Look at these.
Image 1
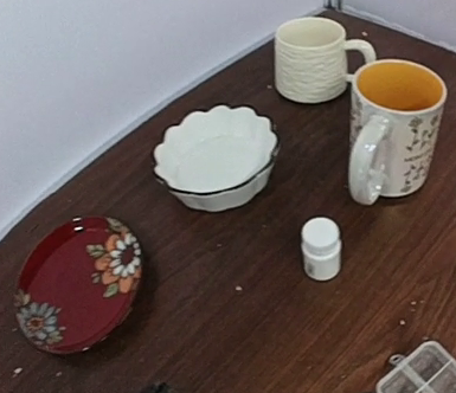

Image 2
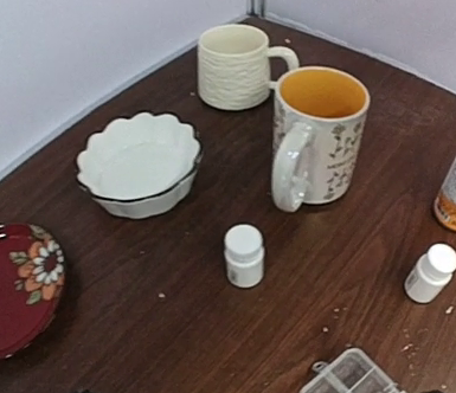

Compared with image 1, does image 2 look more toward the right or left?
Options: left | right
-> right
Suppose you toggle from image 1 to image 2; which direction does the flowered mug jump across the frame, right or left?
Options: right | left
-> left
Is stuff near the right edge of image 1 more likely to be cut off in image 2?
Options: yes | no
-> no
